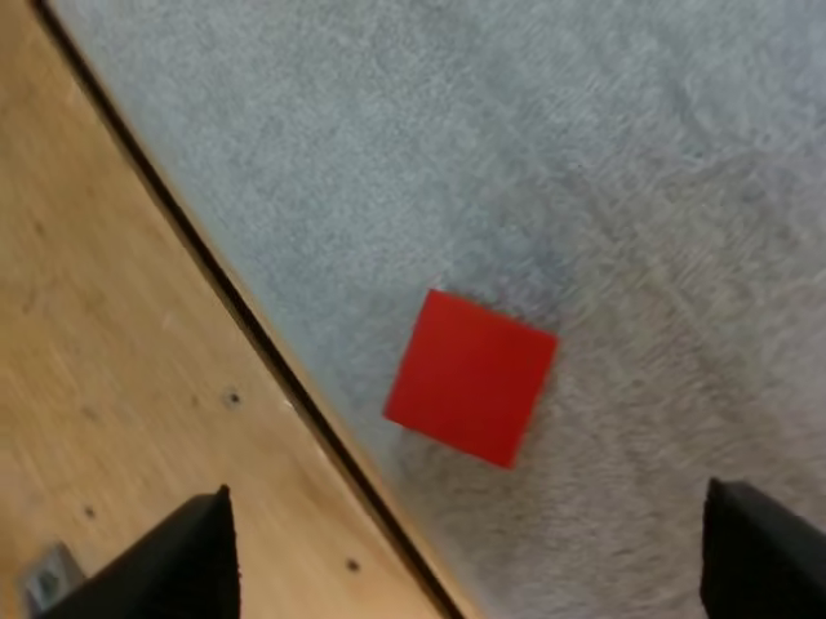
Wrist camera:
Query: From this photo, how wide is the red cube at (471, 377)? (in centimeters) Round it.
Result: 4
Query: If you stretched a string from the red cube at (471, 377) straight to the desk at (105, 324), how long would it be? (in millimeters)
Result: 142
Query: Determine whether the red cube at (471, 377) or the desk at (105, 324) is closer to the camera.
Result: red cube
